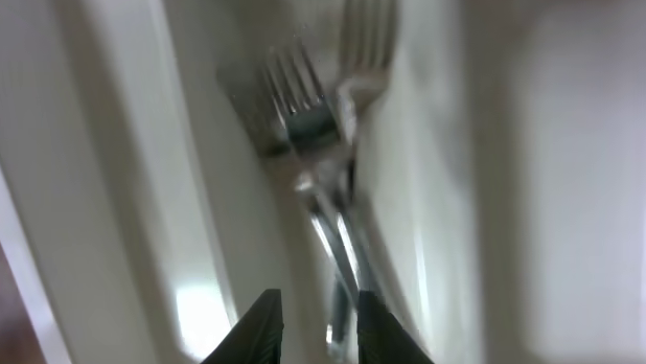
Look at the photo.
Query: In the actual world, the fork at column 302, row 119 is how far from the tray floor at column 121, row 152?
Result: Looks like 0.112m.
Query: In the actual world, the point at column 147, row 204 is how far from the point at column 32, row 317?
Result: Looks like 0.079m.
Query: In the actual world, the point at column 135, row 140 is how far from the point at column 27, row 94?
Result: Looks like 0.054m.
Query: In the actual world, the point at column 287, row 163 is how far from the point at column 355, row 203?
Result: Looks like 0.042m.
